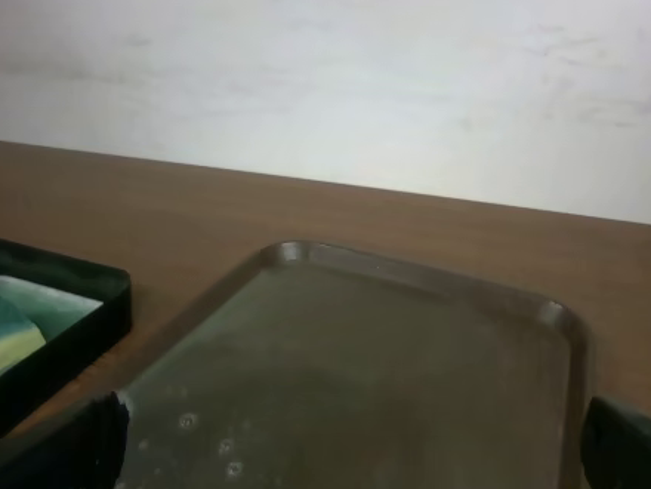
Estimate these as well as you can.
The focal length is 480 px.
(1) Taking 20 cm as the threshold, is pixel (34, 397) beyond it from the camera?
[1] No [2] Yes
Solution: [2] Yes
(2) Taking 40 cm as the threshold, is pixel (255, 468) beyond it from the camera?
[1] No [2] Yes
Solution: [1] No
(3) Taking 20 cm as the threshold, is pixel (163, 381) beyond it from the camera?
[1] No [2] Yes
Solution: [2] Yes
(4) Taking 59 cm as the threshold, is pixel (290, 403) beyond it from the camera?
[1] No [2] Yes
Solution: [1] No
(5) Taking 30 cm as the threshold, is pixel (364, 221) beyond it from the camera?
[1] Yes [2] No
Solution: [1] Yes
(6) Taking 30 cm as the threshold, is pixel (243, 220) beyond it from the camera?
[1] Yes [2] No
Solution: [1] Yes
